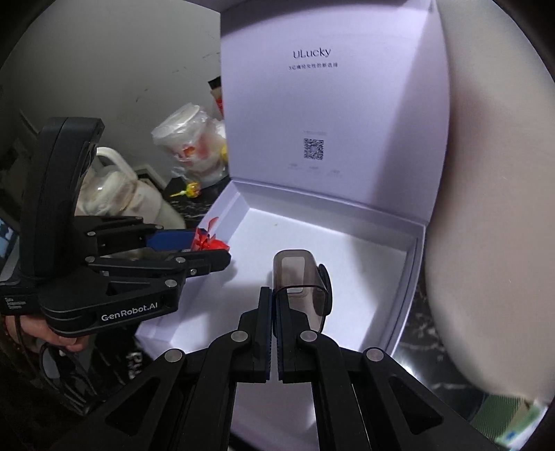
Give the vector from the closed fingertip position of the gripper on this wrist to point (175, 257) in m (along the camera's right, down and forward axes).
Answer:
(-0.067, -0.022, 0.003)

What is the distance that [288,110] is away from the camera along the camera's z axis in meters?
0.17

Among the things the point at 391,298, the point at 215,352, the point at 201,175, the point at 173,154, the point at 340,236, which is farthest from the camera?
the point at 201,175

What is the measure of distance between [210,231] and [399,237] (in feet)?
0.68

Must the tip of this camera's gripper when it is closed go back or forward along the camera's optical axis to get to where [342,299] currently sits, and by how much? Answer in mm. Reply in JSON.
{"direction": "forward", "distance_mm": 67}

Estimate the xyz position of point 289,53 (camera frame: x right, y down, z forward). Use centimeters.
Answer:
(1.4, -16.2, 13.7)

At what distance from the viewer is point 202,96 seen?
412mm

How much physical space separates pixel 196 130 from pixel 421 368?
40.3 cm

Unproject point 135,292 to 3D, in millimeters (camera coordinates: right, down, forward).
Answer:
(-68, 28, 87)

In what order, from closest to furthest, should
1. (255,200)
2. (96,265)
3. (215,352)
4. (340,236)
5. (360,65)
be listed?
(215,352)
(96,265)
(360,65)
(340,236)
(255,200)

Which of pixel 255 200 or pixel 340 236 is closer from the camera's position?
pixel 340 236

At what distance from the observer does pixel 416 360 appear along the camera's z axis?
0.14 meters

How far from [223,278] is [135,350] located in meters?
0.19

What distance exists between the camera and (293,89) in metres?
0.16

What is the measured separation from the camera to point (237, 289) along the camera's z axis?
0.787ft

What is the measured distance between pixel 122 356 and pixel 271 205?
0.34 metres

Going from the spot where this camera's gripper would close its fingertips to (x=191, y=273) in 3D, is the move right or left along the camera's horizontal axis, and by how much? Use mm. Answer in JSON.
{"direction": "left", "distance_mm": 59}

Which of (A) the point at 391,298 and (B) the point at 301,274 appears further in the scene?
(A) the point at 391,298

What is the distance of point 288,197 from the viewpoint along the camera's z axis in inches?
8.95

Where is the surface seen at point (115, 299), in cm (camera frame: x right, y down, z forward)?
(-7.5, 3.0, 7.8)

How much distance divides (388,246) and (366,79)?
164 mm

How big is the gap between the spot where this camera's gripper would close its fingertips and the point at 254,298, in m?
0.10

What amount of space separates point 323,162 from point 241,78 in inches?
4.92

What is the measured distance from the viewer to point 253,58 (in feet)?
0.51

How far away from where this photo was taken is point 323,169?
0.598 feet

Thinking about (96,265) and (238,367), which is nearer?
(238,367)

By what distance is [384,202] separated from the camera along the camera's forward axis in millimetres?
163
